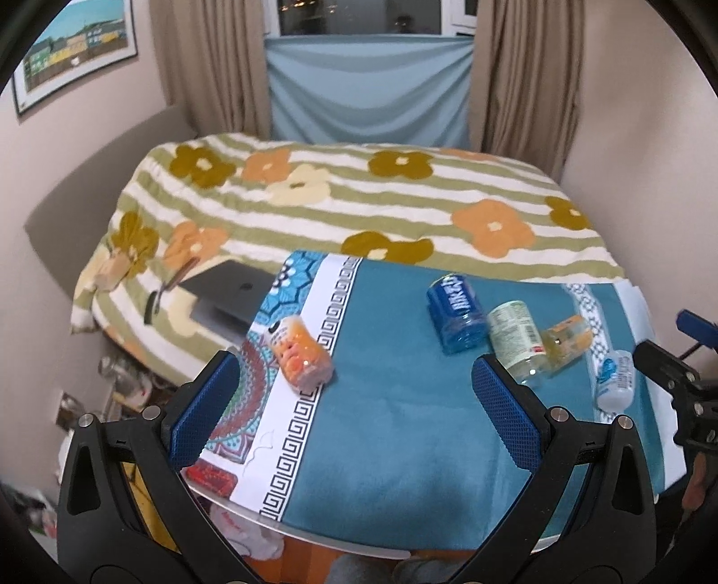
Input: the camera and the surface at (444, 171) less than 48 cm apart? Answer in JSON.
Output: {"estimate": false}
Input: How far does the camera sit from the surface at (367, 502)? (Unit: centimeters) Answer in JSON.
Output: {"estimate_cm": 22.4}
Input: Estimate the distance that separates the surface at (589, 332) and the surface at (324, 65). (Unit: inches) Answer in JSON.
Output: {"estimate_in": 60.8}
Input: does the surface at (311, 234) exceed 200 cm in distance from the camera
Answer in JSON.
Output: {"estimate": false}
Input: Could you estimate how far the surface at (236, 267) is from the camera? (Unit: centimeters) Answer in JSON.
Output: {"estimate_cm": 70.2}
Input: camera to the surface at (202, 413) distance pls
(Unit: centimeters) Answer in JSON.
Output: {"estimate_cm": 7.3}
